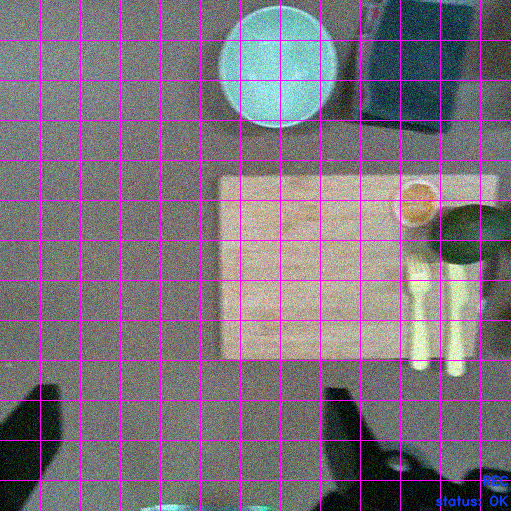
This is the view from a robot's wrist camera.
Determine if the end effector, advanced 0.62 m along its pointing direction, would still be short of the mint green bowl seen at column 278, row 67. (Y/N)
N
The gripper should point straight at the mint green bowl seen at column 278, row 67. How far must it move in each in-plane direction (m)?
Right by 0.073 m; up by 0.206 m
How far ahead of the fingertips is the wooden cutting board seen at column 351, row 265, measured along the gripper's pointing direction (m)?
Approximately 0.387 m
